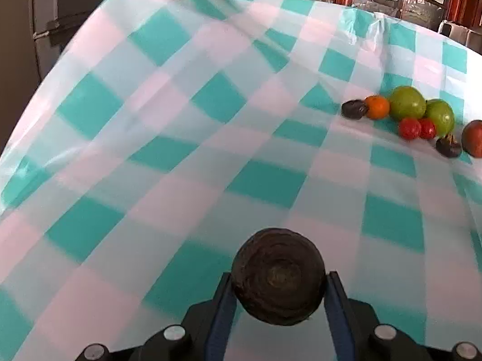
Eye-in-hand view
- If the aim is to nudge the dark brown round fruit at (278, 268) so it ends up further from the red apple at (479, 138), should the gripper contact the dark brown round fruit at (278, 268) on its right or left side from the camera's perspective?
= right
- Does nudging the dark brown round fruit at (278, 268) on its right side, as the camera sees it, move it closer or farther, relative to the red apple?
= farther
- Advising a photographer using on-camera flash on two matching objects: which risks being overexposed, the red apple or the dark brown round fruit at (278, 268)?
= the dark brown round fruit
